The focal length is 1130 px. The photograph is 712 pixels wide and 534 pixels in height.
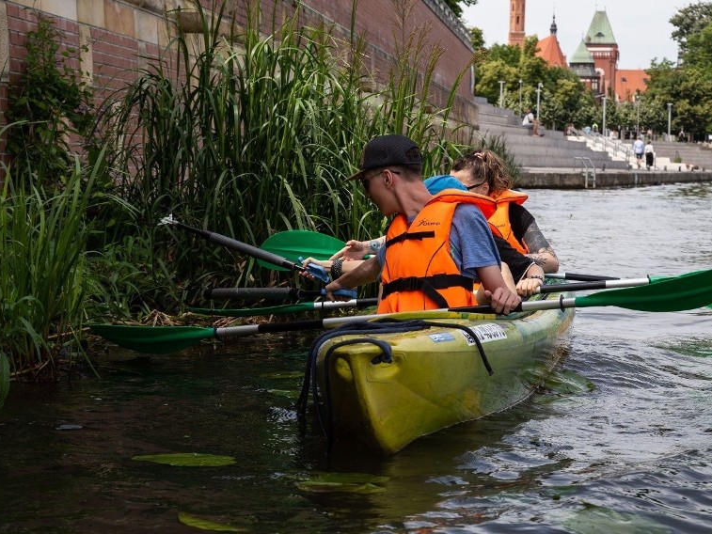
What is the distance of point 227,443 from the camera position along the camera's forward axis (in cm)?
451

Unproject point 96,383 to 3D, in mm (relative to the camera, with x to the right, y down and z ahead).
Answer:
(-1277, 572, 5546)

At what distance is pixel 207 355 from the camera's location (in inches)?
256

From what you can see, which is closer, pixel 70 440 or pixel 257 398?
pixel 70 440

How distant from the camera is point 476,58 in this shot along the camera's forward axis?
8917 mm

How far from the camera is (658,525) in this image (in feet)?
11.9

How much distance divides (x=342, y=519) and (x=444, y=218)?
1608 millimetres

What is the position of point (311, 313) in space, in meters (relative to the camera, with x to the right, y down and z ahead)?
(-0.29, 0.30, 7.39)

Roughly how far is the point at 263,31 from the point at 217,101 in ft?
19.5

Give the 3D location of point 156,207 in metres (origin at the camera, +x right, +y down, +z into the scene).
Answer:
(-1.19, -0.36, 6.75)

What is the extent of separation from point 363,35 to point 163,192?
1727 mm

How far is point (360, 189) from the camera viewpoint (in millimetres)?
7134

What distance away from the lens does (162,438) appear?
4.55 metres

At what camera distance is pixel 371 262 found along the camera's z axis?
218 inches

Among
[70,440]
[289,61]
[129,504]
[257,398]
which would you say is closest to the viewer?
[129,504]

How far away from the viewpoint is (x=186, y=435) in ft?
15.2

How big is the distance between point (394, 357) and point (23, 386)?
6.69ft

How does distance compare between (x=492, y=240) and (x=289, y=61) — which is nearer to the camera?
(x=492, y=240)

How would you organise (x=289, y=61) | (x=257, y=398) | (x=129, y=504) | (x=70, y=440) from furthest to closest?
(x=289, y=61) → (x=257, y=398) → (x=70, y=440) → (x=129, y=504)

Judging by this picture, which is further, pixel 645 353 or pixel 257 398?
pixel 645 353

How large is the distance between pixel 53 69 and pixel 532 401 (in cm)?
405

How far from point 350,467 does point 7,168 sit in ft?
8.66

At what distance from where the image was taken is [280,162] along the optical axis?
6.80 metres
